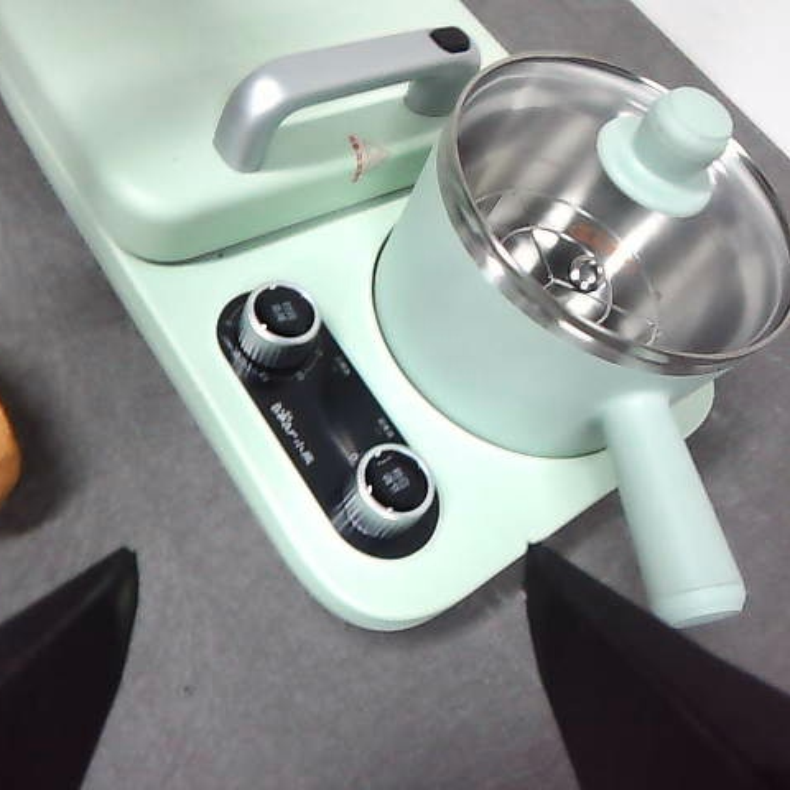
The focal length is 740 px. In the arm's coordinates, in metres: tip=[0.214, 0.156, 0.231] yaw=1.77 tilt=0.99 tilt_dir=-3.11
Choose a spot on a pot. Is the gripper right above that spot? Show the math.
Pot: pixel (590, 254)
Going straight down, the gripper lands at: (192, 762)
Gap right in the picture ~ 0.154 m
Gap up in the picture ~ 0.213 m
Picture right, in the arm's axes = (cos(yaw), sin(yaw)) = (cos(1.77), sin(1.77)) = (-0.198, 0.980)
Picture up, in the arm's axes = (-sin(yaw), cos(yaw)) = (-0.980, -0.198)
Move = gap right * picture right + gap up * picture up = 0.154 * (-0.198, 0.980) + 0.213 * (-0.980, -0.198) = (-0.239, 0.109) m
Target = tip + move = (0.214, 0.156) + (-0.239, 0.109) = (-0.025, 0.265) m
Distance to move = sqrt((-0.239)**2 + 0.109**2) = 0.263 m
Lined up (within 0.02 m)? 0.263 >= 0.02, so no
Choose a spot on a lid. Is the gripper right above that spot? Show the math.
Lid: pixel (673, 255)
Going straight down, the gripper lands at: (192, 762)
Gap right in the picture ~ 0.182 m
Gap up in the picture ~ 0.200 m
Picture right, in the arm's axes = (cos(yaw), sin(yaw)) = (cos(1.77), sin(1.77)) = (-0.198, 0.980)
Picture up, in the arm's axes = (-sin(yaw), cos(yaw)) = (-0.980, -0.198)
Move = gap right * picture right + gap up * picture up = 0.182 * (-0.198, 0.980) + 0.200 * (-0.980, -0.198) = (-0.232, 0.139) m
Target = tip + move = (0.214, 0.156) + (-0.232, 0.139) = (-0.018, 0.295) m
Distance to move = sqrt((-0.232)**2 + 0.139**2) = 0.270 m
Lined up (within 0.02 m)? 0.270 >= 0.02, so no
